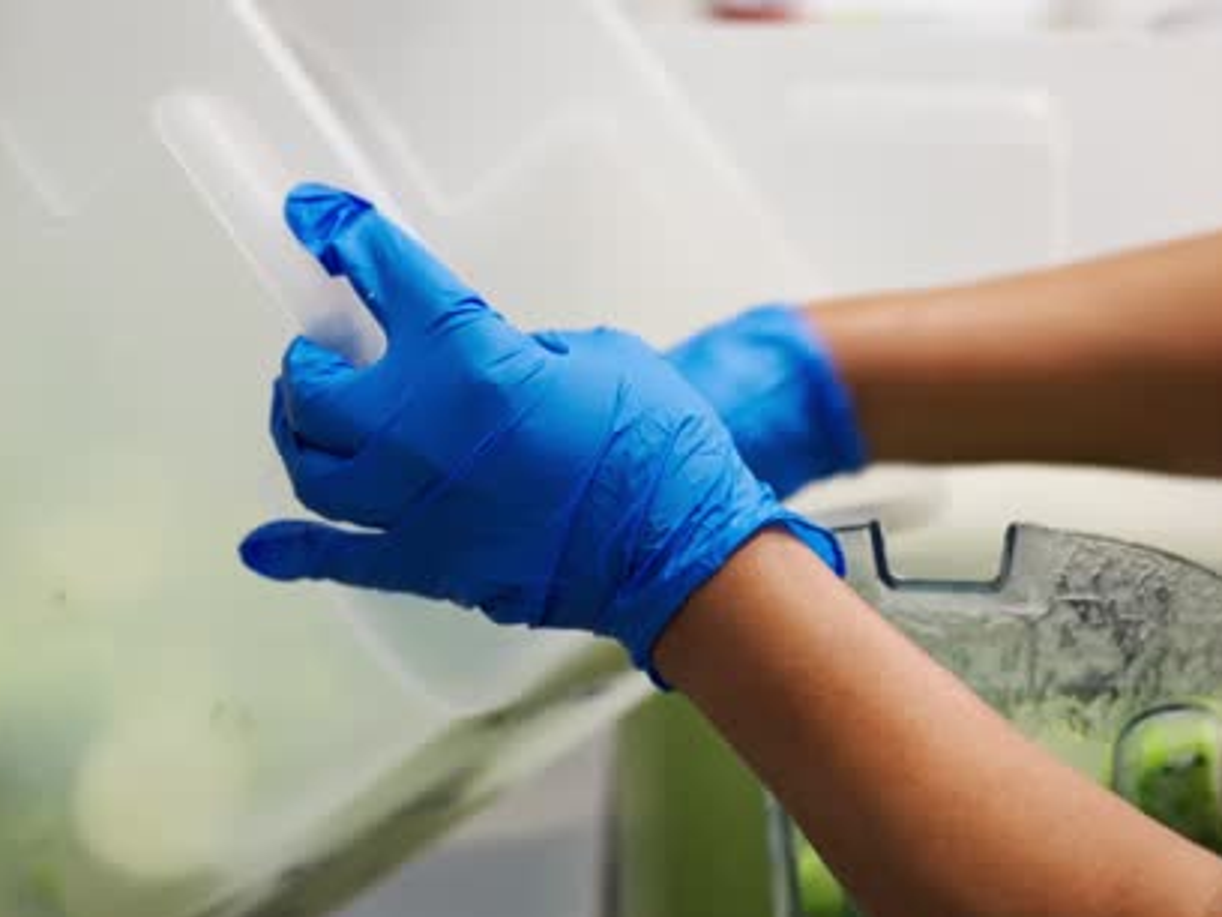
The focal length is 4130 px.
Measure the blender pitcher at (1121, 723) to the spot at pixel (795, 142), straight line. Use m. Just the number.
0.42
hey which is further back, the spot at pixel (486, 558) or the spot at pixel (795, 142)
spot at pixel (795, 142)
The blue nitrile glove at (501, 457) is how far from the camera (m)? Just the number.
1.19
